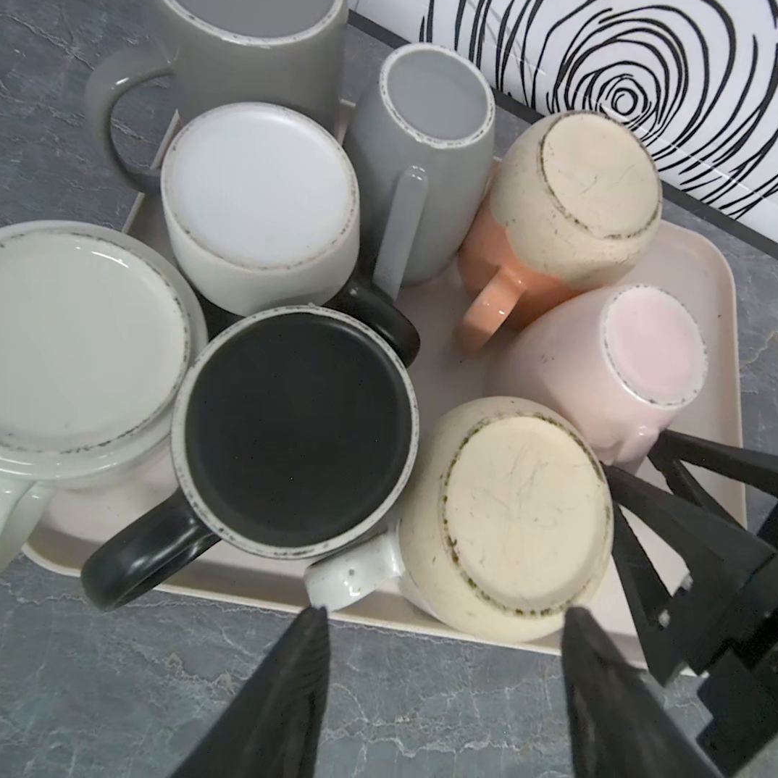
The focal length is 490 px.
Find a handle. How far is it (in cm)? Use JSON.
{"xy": [168, 537], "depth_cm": 15.5}
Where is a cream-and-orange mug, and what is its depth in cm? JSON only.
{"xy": [569, 214], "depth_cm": 22.6}
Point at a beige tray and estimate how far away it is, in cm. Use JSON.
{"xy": [684, 266], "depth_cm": 36.1}
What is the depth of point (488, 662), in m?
0.249
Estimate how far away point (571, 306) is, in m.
0.227
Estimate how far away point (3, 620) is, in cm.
20.2
